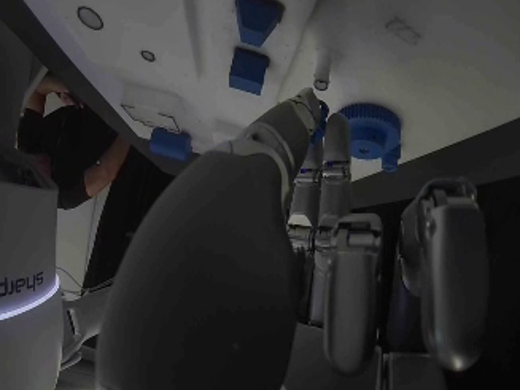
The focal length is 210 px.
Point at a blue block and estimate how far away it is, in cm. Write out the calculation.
Location: (248, 67)
Edge pixels: (230, 66), (264, 75)
Size in the image = √((264 − 230)² + (75 − 66)²) = 35 px
Actual size ≈ 2.0 cm
Distance from the camera = focal length × actual size ÷ size in the image = 210 × 2.0 ÷ 35 = 12.0 cm
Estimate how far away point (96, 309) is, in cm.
43.4
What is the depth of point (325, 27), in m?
0.100
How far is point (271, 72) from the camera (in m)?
0.133
